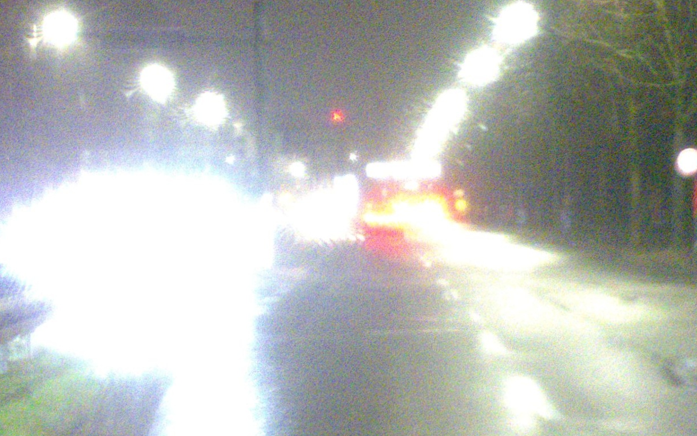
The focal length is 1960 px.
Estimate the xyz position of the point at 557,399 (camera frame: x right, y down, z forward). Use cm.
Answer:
(166, 143, 1548)

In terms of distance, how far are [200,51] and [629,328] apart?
23.2m

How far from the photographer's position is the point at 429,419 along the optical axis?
560 inches

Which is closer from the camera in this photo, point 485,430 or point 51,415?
point 51,415

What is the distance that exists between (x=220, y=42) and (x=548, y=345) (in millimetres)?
25552

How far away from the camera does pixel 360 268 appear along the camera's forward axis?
4197 cm

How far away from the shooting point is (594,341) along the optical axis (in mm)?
21841

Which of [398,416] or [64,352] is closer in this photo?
[398,416]

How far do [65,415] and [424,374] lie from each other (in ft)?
18.7

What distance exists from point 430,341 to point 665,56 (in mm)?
32073

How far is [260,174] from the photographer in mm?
42268

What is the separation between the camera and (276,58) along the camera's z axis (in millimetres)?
45510

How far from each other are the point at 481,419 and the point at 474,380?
3.22 m

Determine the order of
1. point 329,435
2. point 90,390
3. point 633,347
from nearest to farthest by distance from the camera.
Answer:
point 329,435 < point 90,390 < point 633,347

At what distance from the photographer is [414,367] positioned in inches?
746

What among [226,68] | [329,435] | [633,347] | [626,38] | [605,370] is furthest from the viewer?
[626,38]

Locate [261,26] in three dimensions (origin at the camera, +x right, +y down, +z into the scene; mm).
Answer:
(-1873, -4085, 42187)

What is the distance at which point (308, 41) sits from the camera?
4209cm

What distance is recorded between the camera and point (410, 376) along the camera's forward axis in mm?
17771

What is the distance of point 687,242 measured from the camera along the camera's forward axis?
57597 mm

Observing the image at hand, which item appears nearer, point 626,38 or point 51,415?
point 51,415

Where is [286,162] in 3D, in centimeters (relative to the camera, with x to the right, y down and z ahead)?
(-133, -119, 4232)

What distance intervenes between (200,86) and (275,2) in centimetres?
415
